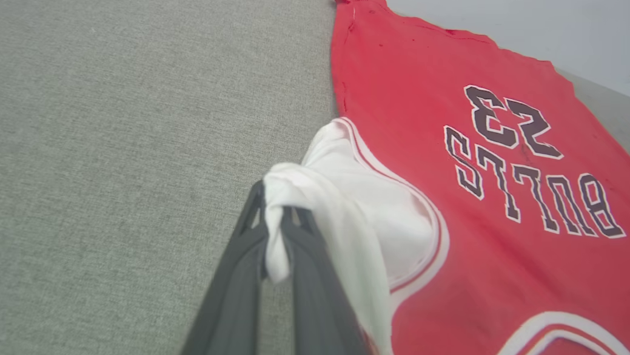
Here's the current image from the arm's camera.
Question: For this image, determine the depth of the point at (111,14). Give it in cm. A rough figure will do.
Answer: 24 centimeters

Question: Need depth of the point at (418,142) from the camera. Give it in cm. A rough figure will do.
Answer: 25 centimeters

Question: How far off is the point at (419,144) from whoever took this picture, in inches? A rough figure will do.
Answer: 10 inches

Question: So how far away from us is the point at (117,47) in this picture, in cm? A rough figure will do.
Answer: 22 centimeters

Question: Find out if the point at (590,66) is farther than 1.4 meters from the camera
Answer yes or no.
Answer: No

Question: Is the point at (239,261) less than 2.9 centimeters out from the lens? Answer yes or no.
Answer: No

